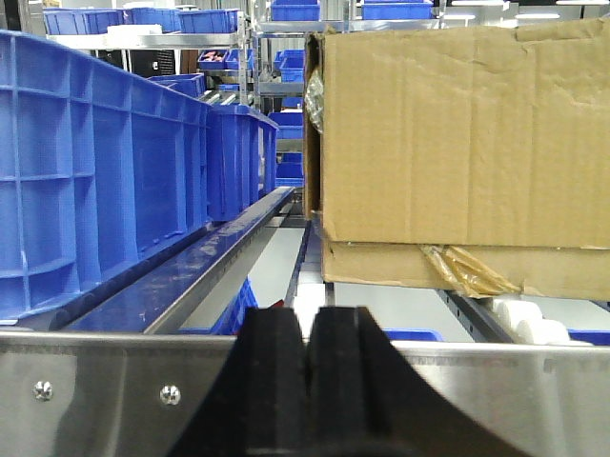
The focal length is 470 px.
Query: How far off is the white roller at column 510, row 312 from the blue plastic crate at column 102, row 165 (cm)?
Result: 30.4
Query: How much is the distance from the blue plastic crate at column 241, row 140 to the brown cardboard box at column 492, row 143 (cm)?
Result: 42.7
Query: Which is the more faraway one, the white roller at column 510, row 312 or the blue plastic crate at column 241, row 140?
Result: blue plastic crate
